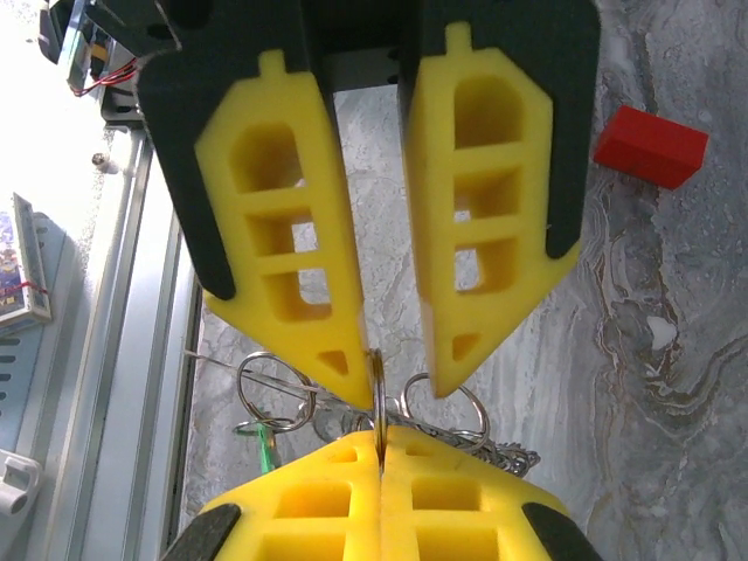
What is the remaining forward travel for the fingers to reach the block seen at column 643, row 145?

roughly 23.8 cm

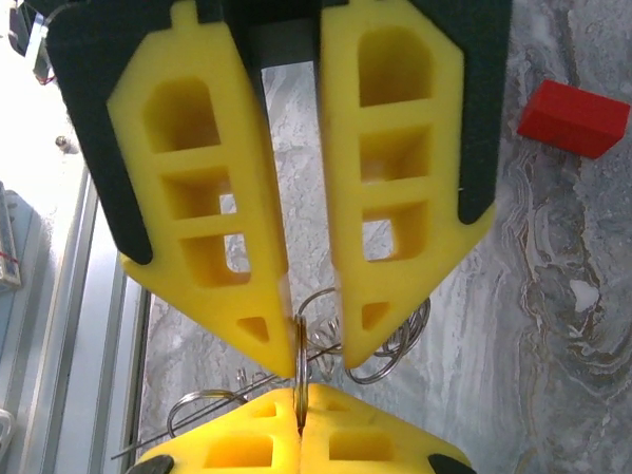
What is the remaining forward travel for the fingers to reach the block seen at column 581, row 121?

roughly 22.2 cm

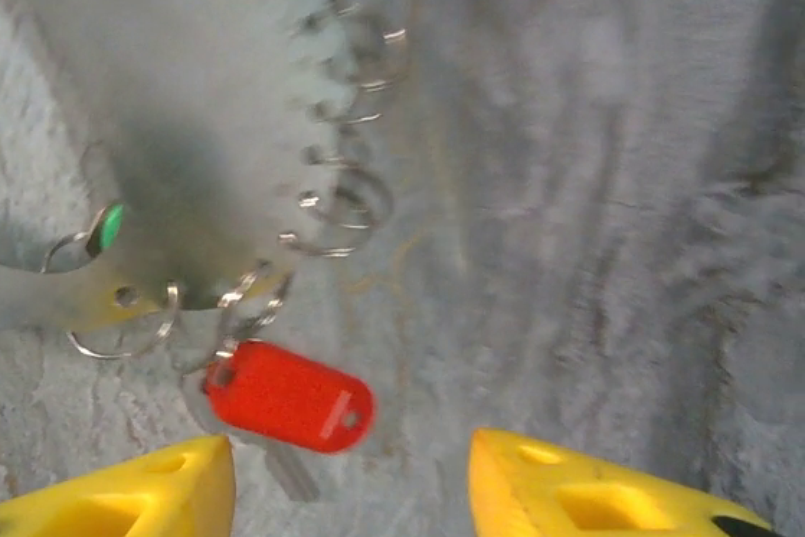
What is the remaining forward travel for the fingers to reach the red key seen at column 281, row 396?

roughly 4.2 cm

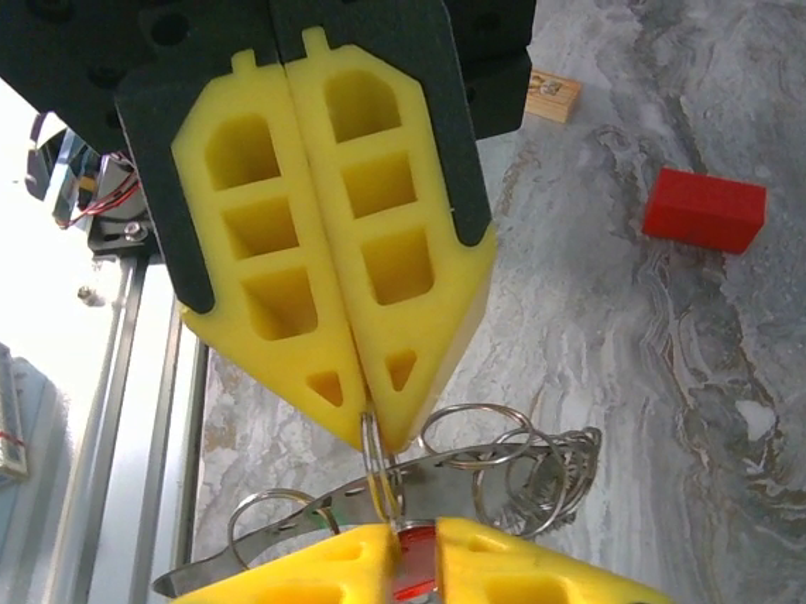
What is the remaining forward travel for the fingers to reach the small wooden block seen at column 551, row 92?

roughly 36.3 cm

